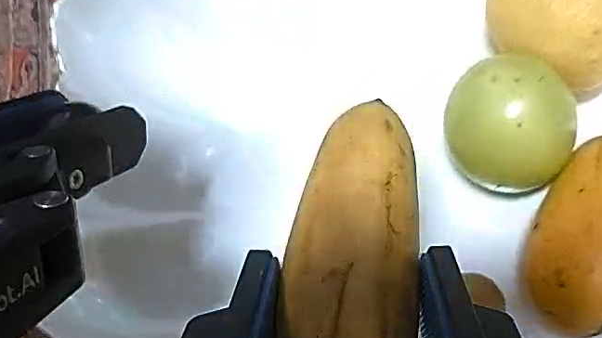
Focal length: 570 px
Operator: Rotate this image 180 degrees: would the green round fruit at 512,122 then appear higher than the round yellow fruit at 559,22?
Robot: yes
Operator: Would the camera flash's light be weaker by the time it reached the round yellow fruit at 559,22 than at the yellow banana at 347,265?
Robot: yes
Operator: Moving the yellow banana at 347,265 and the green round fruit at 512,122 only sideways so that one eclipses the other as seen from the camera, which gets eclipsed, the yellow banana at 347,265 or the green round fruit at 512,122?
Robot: the green round fruit
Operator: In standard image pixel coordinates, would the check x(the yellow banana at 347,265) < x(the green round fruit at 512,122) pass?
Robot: yes
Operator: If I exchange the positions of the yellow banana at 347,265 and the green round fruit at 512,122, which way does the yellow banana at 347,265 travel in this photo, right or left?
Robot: right
